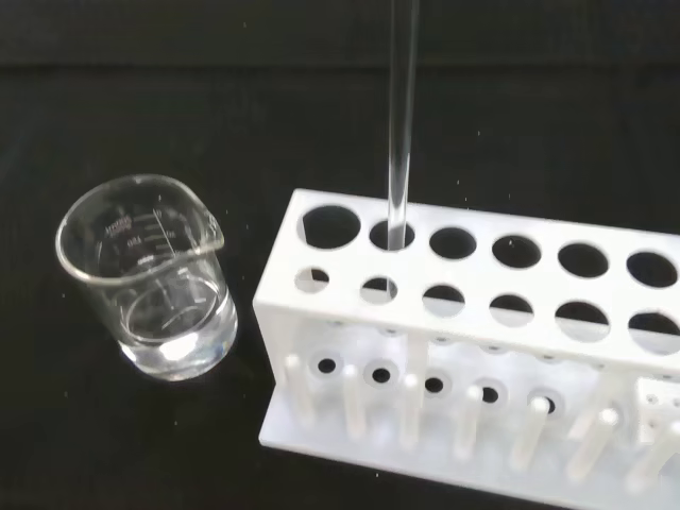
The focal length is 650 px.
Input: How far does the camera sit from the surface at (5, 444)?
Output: 34.4 cm
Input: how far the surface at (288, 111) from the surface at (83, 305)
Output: 20.8 cm
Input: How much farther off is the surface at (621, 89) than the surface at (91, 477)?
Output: 15.7 cm
